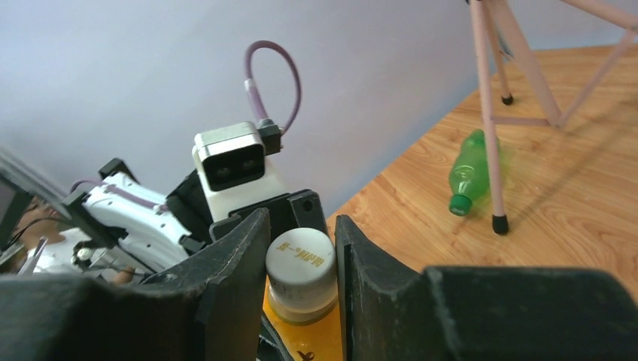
Please tell me the depth of pixel (566, 29) as seen from the camera. Measure in metres. Reply in plain English.
That's 0.645 metres.
Say the depth of pixel (551, 190). Measure in metres. Reply in plain English.
Roughly 0.436 metres.
What distance separates pixel (61, 101) from the camera (metres)? Reply in plain English.
0.671 metres.
Is it pixel (551, 134) or pixel (169, 49) that's farther from the camera? Reply in plain English.
Probably pixel (169, 49).
